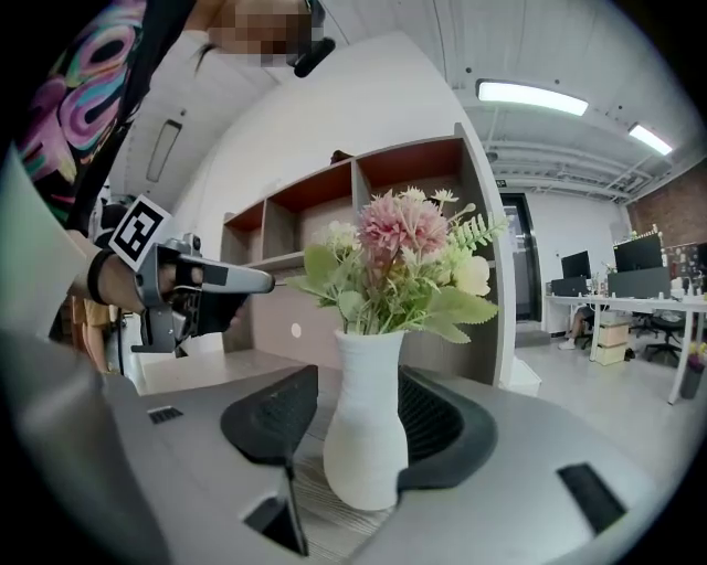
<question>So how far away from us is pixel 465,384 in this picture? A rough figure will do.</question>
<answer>Seen from the camera, pixel 465,384 lies at a depth of 3in.</answer>
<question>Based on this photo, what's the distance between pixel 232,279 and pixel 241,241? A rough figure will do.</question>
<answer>The real-world distance between pixel 232,279 and pixel 241,241 is approximately 22in.</answer>
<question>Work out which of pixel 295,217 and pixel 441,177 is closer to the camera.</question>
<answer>Of pixel 295,217 and pixel 441,177, the camera is closer to pixel 441,177.</answer>
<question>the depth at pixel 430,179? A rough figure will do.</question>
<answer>Seen from the camera, pixel 430,179 lies at a depth of 14in.</answer>
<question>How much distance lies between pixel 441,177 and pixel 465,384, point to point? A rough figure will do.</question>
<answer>The distance of pixel 441,177 from pixel 465,384 is about 18in.</answer>
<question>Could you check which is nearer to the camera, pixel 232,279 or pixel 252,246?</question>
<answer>Comparing pixel 232,279 with pixel 252,246, the nearer to the camera is pixel 232,279.</answer>
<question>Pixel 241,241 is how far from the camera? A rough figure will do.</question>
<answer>Pixel 241,241 lies at roughly 23in from the camera.</answer>
